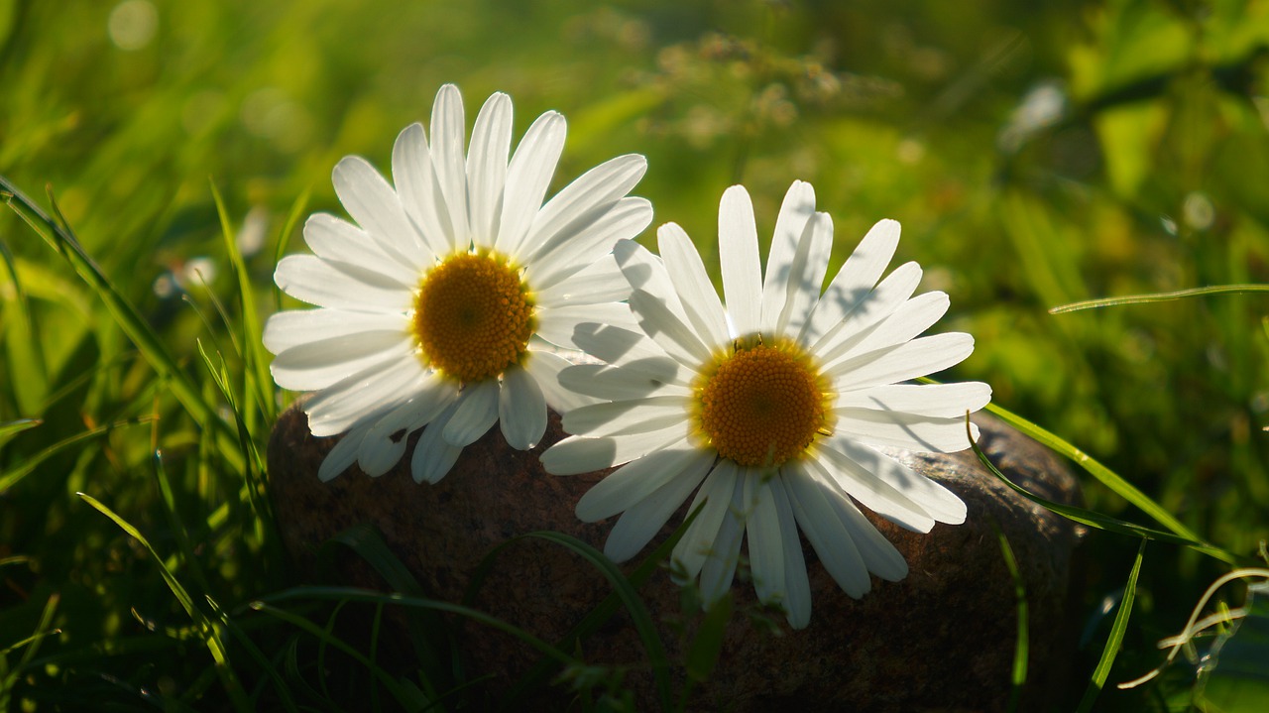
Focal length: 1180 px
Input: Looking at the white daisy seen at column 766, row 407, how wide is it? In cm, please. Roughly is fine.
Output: 5
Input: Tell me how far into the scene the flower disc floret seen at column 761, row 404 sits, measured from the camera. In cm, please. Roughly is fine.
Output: 15
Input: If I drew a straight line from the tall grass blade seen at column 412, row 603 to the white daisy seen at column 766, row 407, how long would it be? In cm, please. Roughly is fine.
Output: 5
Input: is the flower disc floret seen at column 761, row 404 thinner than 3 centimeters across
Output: yes
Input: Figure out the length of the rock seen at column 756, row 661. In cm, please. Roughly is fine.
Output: 10
